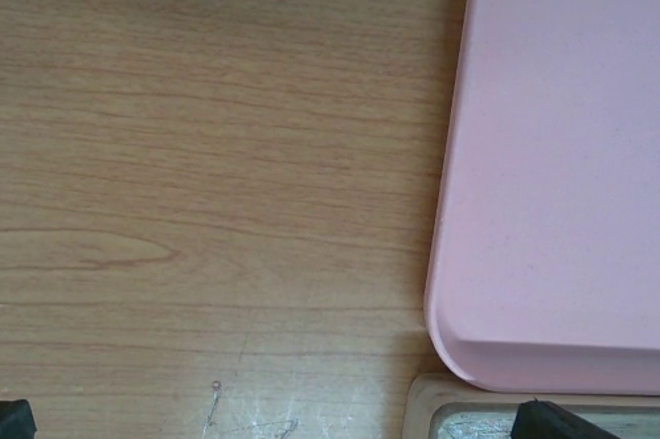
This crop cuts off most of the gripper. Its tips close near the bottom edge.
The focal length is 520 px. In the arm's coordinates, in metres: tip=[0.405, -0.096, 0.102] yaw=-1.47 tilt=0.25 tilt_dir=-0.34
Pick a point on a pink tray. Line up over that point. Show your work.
Pink tray: at (564, 278)
Going straight down, the gripper lands at: (246, 294)
Error right in the picture ≈ 0.116 m
Error up in the picture ≈ 0.002 m
Picture right, in the arm's axes = (cos(yaw), sin(yaw)) = (cos(-1.47), sin(-1.47)) = (0.101, -0.995)
Picture up, in the arm's axes = (-sin(yaw), cos(yaw)) = (0.995, 0.101)
Move = error right × picture right + error up × picture up = 0.116 × (0.101, -0.995) + 0.002 × (0.995, 0.101) = (0.014, -0.115) m
New position = tip + move = (0.405, -0.096) + (0.014, -0.115) = (0.419, -0.211) m
Length of the move = √(0.014² + (-0.115)²) = 0.116 m
Lined up before moving (within 0.02 m)? 0.116 ≥ 0.02, so no
